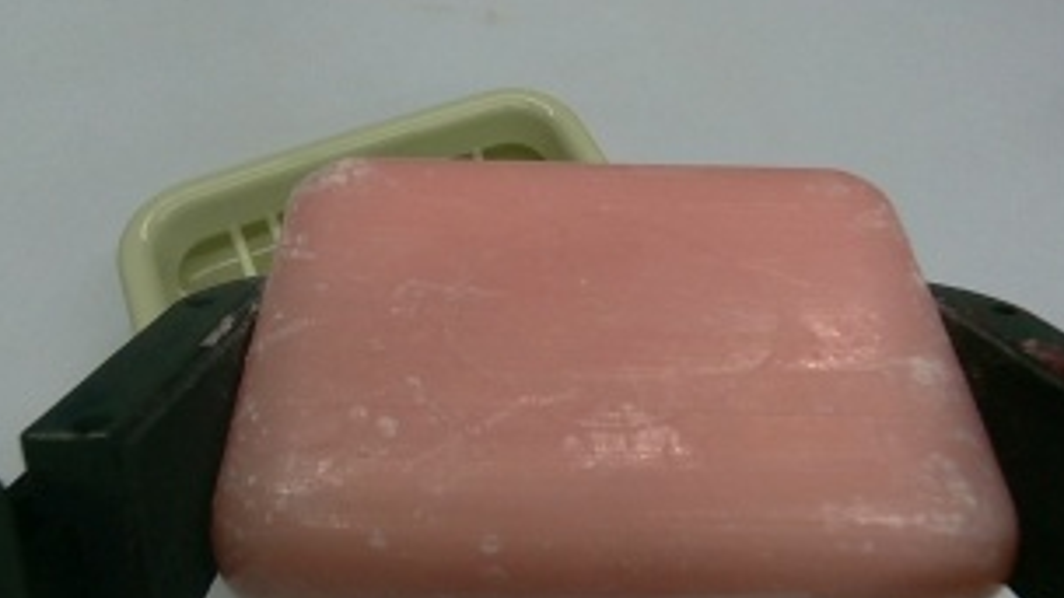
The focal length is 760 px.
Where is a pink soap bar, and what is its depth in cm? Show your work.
Position in the image: (607, 414)
Endpoints: (244, 390), (968, 397)
Apparent span = √((968 − 244)² + (397 − 390)²) = 724 px
Real span ≈ 7.0 cm
Depth = focal length × real span / apparent span = 760 × 7.0 / 724 = 7.3 cm
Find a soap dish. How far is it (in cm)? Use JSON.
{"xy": [197, 236], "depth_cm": 19.2}
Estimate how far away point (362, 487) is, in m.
0.07
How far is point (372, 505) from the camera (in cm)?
6.5
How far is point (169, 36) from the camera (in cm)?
26.2
